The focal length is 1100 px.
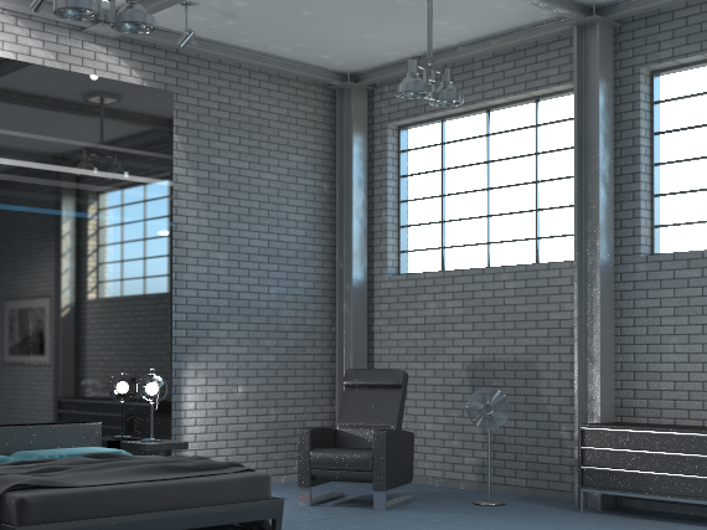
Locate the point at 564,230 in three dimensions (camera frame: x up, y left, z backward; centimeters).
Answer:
(29, -182, -961)

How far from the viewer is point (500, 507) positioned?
28.7 feet

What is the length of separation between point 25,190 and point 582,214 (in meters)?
4.43

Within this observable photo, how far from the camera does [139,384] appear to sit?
8918 mm

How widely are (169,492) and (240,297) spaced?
12.3 ft

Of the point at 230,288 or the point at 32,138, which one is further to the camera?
the point at 230,288

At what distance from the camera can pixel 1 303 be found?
27.4ft

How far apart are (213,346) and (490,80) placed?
11.4 feet

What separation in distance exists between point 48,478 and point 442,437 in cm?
463

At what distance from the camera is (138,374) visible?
9175mm

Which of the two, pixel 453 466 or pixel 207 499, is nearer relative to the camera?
pixel 207 499

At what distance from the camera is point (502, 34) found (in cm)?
967

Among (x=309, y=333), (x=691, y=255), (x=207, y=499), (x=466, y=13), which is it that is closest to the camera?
(x=207, y=499)

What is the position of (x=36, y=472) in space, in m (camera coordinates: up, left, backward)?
(-1.28, 1.96, -6.69)

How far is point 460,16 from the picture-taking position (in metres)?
9.25

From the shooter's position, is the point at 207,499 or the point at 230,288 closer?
the point at 207,499

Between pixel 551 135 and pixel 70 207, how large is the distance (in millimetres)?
4171

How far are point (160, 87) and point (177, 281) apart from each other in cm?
170

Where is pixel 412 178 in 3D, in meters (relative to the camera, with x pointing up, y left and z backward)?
(0.85, -0.58, -10.95)

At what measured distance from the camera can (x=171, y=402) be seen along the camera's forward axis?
30.8ft

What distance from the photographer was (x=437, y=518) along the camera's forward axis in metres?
8.08

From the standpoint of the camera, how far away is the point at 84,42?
30.2 feet

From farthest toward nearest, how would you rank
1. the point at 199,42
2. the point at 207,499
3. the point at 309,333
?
1. the point at 309,333
2. the point at 199,42
3. the point at 207,499
